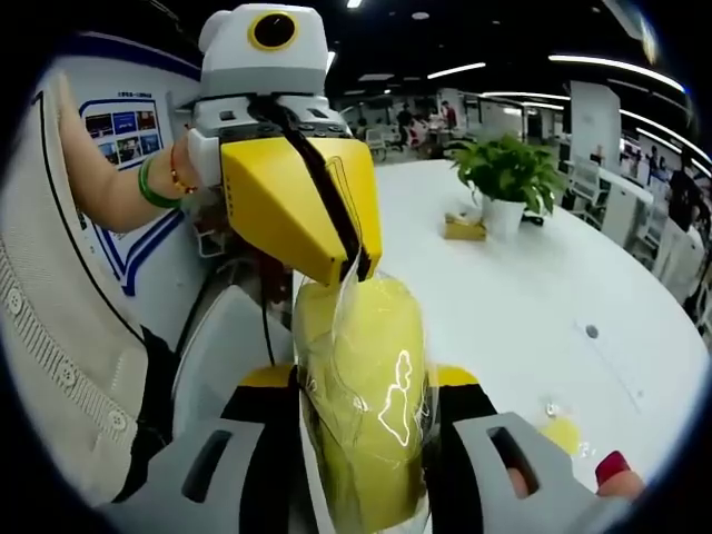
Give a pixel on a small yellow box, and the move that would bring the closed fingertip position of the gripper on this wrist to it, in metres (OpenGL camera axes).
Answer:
(465, 229), offset (0.307, 0.155, -0.514)

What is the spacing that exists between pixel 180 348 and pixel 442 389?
215.4 cm

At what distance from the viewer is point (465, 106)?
4157mm

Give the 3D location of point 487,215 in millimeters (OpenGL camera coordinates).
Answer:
(399, 148, -637)

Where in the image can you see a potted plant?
[506, 174]

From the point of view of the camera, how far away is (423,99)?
4.420 metres

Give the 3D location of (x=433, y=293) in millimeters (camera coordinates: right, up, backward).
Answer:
(168, -67, -506)

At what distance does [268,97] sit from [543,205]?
755mm

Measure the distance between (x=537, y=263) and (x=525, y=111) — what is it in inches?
221.17

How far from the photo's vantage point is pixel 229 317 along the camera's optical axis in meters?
0.337

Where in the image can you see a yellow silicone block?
(363, 356)

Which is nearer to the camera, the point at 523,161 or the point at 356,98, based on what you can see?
the point at 523,161

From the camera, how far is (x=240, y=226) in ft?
0.209

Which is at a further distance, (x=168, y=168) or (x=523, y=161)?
(x=523, y=161)

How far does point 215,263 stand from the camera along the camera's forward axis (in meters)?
2.100

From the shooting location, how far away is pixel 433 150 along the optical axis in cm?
498.4

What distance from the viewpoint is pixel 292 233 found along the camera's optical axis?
54mm

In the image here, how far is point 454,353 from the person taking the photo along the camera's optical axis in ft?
1.212

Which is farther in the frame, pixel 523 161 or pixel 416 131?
pixel 416 131

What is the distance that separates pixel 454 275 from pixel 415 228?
0.272 m
